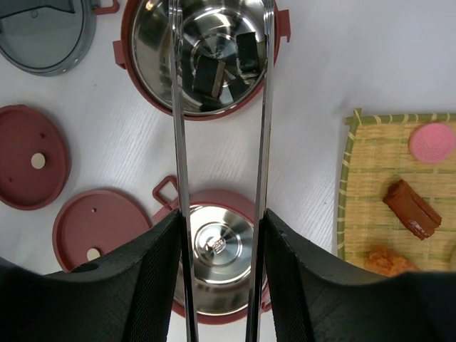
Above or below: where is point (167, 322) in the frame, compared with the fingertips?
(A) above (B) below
B
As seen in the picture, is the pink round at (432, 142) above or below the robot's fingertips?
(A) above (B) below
A
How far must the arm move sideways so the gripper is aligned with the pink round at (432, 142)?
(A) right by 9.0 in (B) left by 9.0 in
A
